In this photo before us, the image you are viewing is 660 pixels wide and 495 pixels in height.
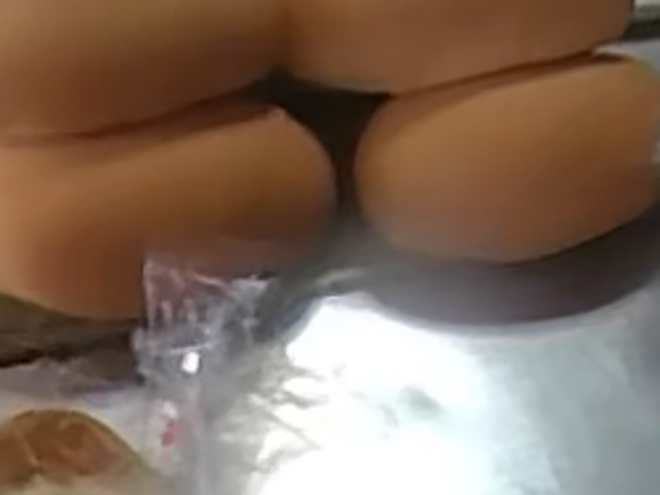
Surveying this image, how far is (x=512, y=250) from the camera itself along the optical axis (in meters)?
0.579

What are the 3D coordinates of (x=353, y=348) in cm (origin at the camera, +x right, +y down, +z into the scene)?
(0.9, 3.6, 52.9)

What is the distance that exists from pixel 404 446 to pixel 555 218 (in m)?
0.122

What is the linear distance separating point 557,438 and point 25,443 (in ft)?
0.615

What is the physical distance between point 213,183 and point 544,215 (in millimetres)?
137

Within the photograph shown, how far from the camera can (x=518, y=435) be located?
0.522 m

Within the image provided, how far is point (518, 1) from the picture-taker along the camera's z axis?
56.5 cm

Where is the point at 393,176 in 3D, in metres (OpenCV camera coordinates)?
(0.025, -0.028, 0.569)

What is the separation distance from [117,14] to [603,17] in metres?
0.192

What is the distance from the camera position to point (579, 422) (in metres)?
0.531

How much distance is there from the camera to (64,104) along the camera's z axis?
20.43 inches

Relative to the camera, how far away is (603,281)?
579 mm

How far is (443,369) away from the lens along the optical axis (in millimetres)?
533

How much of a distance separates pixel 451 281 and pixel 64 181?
0.497 feet

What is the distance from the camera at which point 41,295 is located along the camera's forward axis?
0.530 metres

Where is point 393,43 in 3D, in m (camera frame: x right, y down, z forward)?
(0.025, -0.079, 0.566)

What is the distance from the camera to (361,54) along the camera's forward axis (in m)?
0.566

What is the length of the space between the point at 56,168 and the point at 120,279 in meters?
0.046
